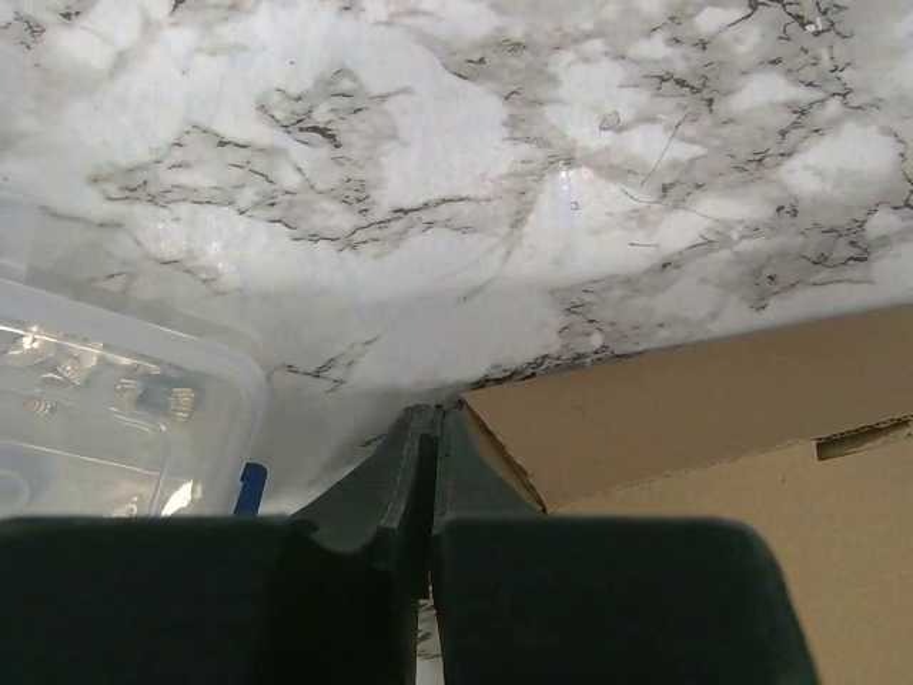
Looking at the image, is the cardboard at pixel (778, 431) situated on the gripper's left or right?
right
